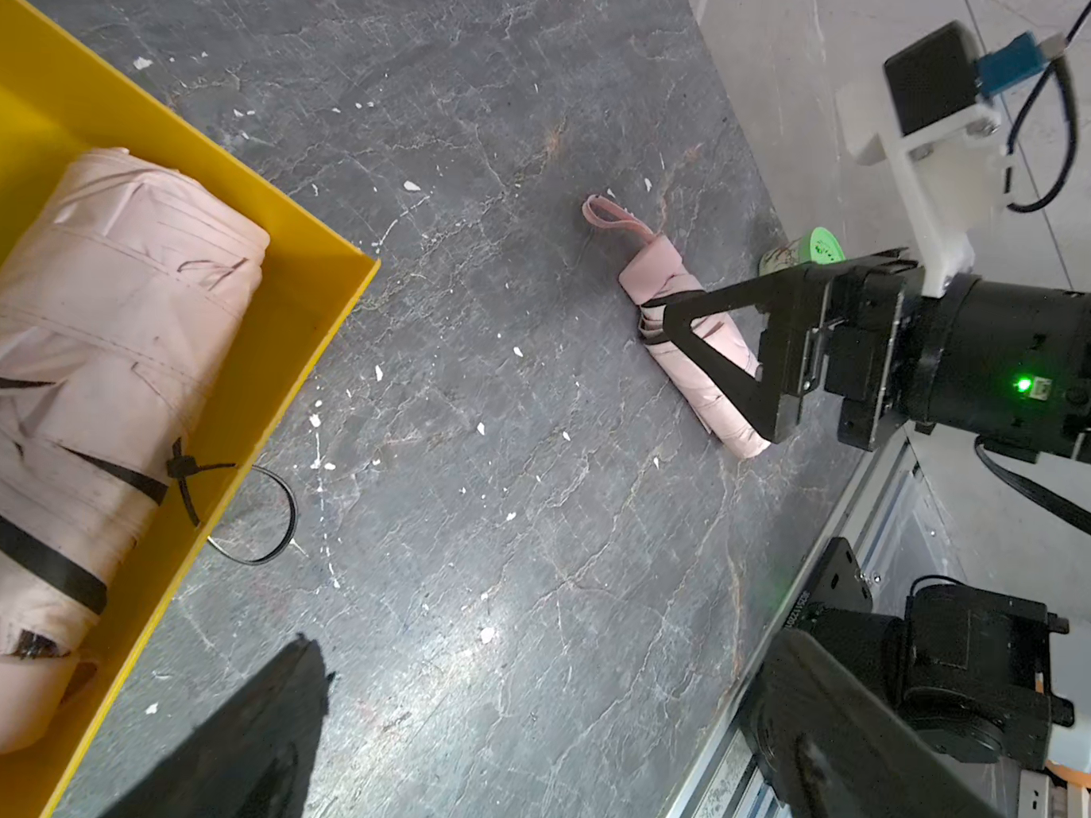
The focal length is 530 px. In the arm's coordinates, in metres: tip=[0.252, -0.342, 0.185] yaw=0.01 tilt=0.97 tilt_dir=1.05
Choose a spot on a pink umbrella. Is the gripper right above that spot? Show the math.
Pink umbrella: at (652, 277)
Where the gripper would land: (309, 611)
Error right in the image ≈ 0.190 m
Error up in the image ≈ 0.191 m
Image right, in the arm's axes = (cos(yaw), sin(yaw)) = (cos(0.01), sin(0.01)) = (1.000, 0.010)
Image up, in the arm's axes = (-sin(yaw), cos(yaw)) = (-0.010, 1.000)
Move = error right * image right + error up * image up = 0.190 * (1.000, 0.010) + 0.191 * (-0.010, 1.000) = (0.188, 0.193) m
New position = tip + move = (0.252, -0.342) + (0.188, 0.193) = (0.440, -0.149) m
Length of the move = sqrt(0.188^2 + 0.193^2) = 0.269 m
Lined up (within 0.02 m)? 0.269 >= 0.02, so no
